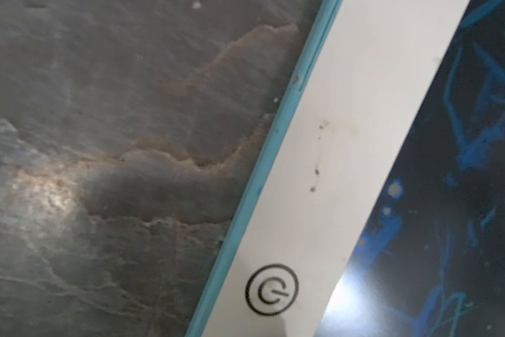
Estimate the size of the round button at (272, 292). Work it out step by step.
True size ≈ 1.2 cm
Opposite edges: (272, 264), (272, 315)
Size in the image = 315 − 264 = 51 px
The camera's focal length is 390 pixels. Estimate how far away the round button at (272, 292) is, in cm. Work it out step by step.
Depth = focal length × true size ÷ size in the image = 390 × 1.2 ÷ 51 = 9.2 cm
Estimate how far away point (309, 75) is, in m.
0.083
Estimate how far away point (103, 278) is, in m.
0.087
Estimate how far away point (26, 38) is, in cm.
7.4
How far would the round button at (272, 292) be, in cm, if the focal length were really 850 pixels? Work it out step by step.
Depth = focal length × true size ÷ size in the image = 850 × 1.2 ÷ 51 = 20.0 cm
